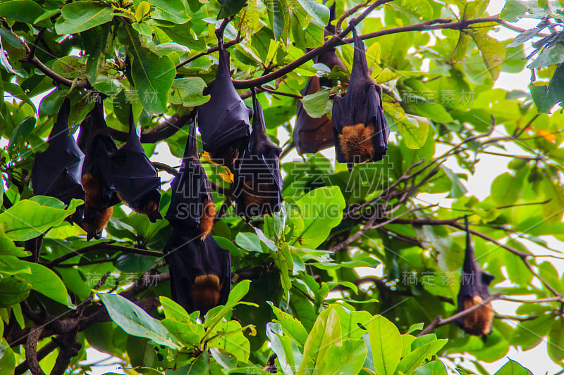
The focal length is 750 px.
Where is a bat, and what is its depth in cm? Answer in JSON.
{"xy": [359, 115], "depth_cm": 153.0}
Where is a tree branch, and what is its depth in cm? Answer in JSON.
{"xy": [103, 248], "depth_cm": 165.4}
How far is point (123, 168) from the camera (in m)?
1.58
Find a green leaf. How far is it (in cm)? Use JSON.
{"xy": [150, 74], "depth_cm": 138.3}
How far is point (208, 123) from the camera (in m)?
1.54
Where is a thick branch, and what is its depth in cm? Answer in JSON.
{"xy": [364, 36], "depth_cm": 148.5}
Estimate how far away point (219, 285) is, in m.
1.62
